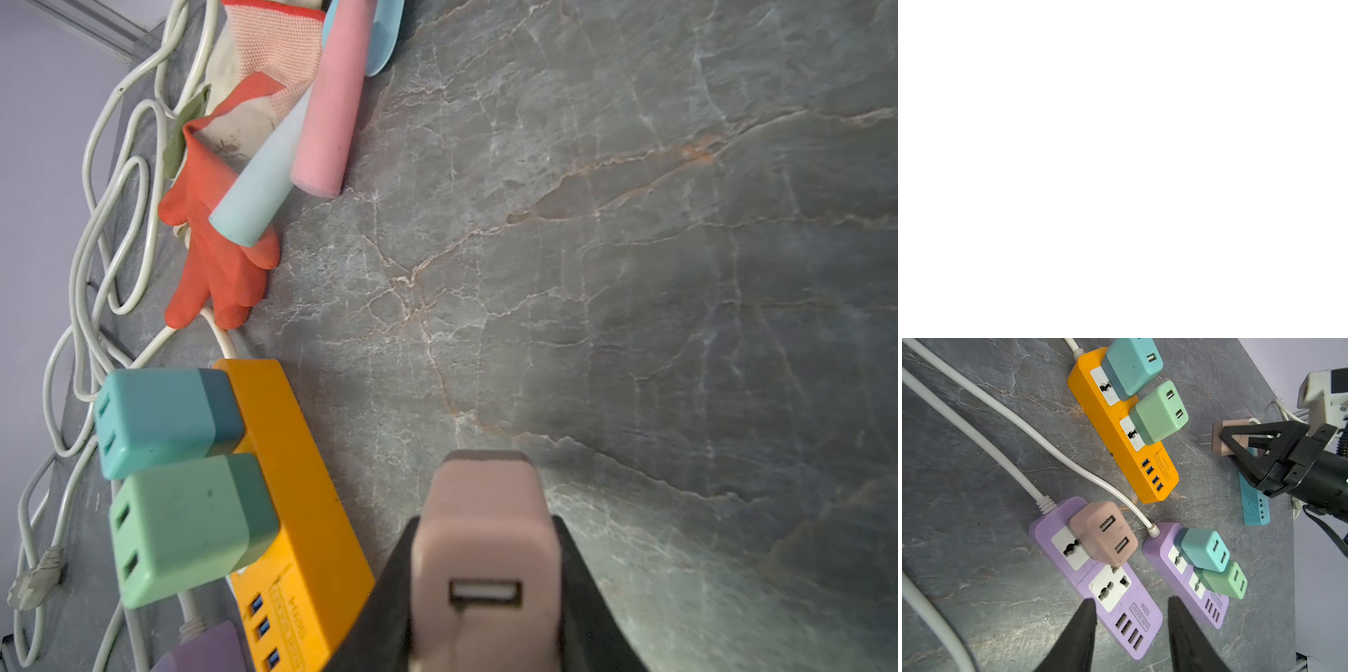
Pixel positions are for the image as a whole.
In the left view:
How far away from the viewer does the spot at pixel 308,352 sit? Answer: Roughly 22.5 cm.
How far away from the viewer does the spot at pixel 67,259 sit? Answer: Roughly 53.1 cm.
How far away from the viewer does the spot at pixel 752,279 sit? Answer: Roughly 10.4 cm.
